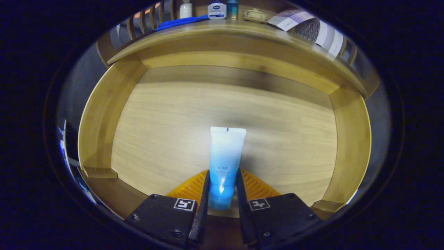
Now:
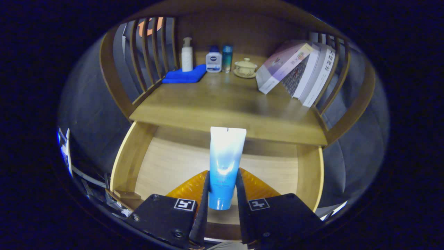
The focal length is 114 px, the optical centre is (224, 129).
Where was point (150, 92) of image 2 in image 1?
[138, 39]
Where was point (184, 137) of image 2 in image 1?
[176, 76]
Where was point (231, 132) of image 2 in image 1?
moved
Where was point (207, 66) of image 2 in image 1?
[209, 13]
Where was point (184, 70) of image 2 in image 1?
[181, 17]
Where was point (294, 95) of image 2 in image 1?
[316, 41]
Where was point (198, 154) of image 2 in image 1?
[196, 95]
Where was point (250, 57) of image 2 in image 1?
[260, 8]
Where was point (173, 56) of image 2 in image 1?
[171, 13]
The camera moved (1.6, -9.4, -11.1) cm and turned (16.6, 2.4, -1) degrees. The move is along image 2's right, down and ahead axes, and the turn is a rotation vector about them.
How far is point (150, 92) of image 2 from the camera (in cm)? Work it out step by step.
In image 1: (138, 39)
Lens distortion: too large to triangulate
Depth ≈ 28.9 cm
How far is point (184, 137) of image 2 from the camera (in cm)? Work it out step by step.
In image 1: (176, 76)
Lens distortion: too large to triangulate
Depth ≈ 33.5 cm
